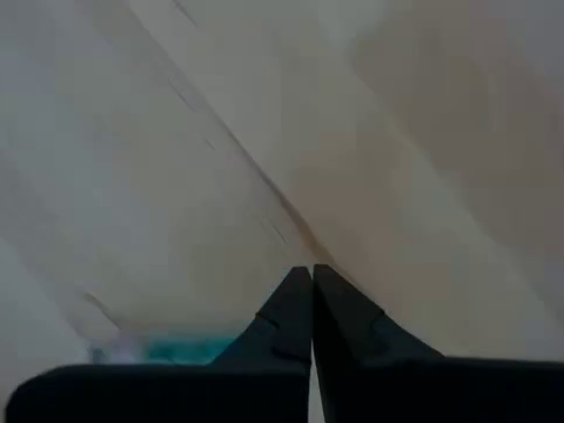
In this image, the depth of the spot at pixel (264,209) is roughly 5.3 in.
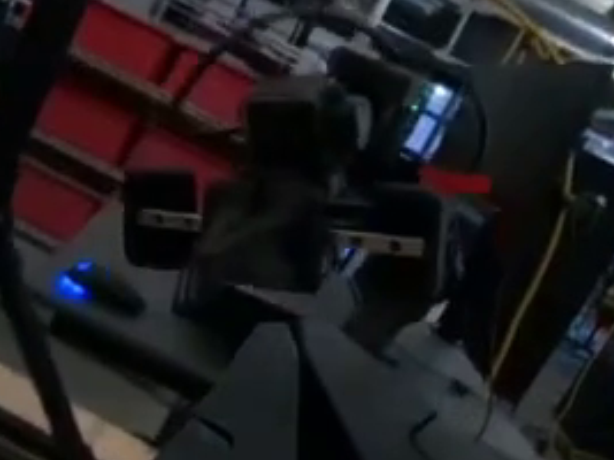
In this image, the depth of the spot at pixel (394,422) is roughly 2.9 in.
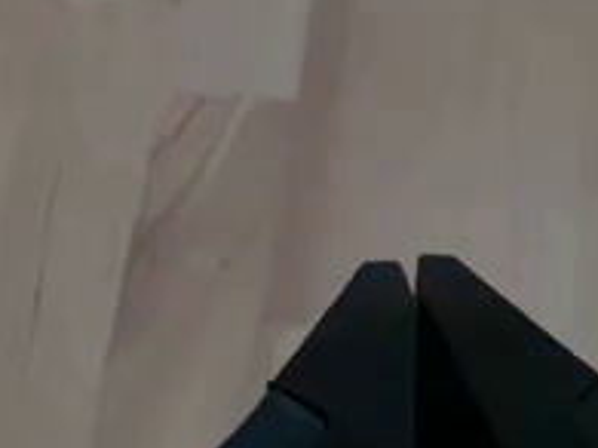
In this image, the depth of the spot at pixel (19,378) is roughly 12.0 in.
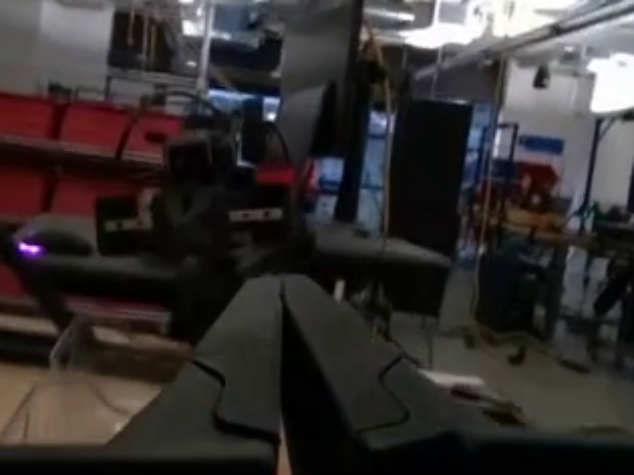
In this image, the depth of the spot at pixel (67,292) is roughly 39.9 in.
